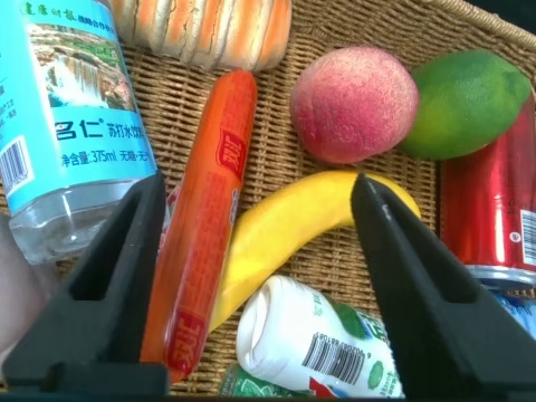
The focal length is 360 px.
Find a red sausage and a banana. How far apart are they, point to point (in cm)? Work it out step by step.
Red sausage: at (210, 223), depth ≈ 15.9 cm
Banana: at (310, 228), depth ≈ 19.5 cm
Gap in the image plane ≈ 5.2 cm
Depth gap = 19.5 - 15.9 = 3.6 cm
Distance = sqrt(gap in the image plane^2 + depth gap^2) = sqrt(5.2^2 + 3.6^2) = 6.3 cm
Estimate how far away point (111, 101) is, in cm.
15.3
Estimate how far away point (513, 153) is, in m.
0.240
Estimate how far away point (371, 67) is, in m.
0.190
